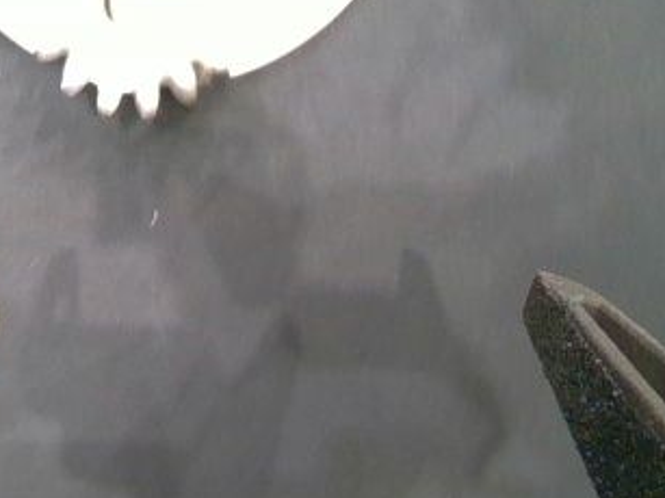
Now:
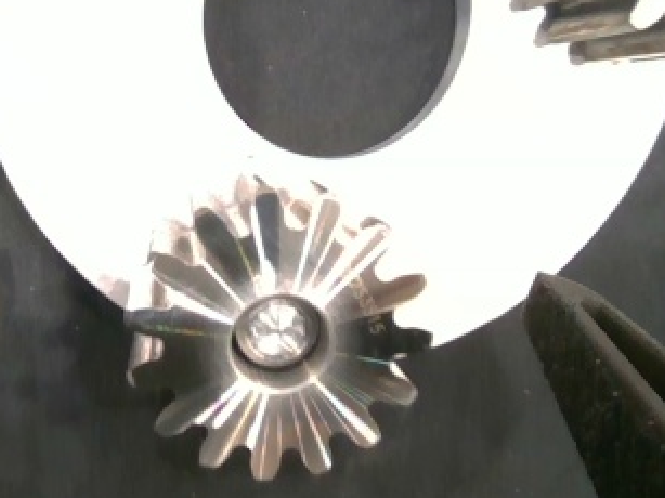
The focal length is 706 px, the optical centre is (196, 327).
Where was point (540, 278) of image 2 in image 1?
on the gripper
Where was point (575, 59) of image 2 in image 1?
out of view
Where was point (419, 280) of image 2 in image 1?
out of view
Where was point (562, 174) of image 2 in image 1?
out of view
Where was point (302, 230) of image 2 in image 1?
out of view
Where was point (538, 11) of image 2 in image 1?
out of view
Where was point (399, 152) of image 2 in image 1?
out of view
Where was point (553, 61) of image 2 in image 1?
out of view
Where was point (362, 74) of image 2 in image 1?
out of view
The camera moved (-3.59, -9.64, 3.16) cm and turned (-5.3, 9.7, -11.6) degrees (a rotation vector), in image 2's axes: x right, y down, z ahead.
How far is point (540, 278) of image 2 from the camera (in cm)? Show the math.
In image 1: it moves with the camera, so can't triangulate
Depth by eye ≈ 12.4 cm
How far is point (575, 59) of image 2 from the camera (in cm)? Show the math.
In image 1: out of view, so can't triangulate
Depth by eye ≈ 13.3 cm
